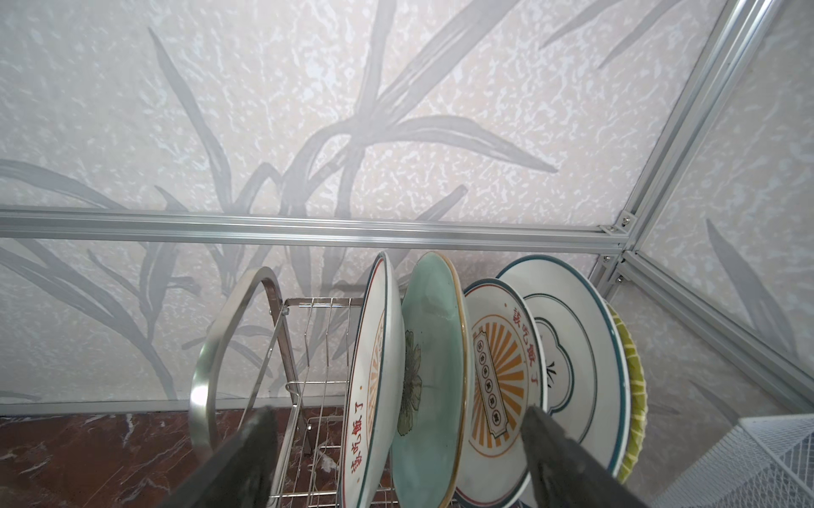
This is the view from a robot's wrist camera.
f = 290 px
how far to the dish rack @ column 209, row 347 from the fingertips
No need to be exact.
7 inches
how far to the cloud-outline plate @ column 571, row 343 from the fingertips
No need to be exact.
8 inches
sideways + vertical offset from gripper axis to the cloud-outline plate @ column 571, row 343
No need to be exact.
6 inches right; 3 inches down
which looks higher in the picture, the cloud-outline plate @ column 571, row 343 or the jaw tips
the cloud-outline plate @ column 571, row 343
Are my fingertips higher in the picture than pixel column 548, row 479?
yes
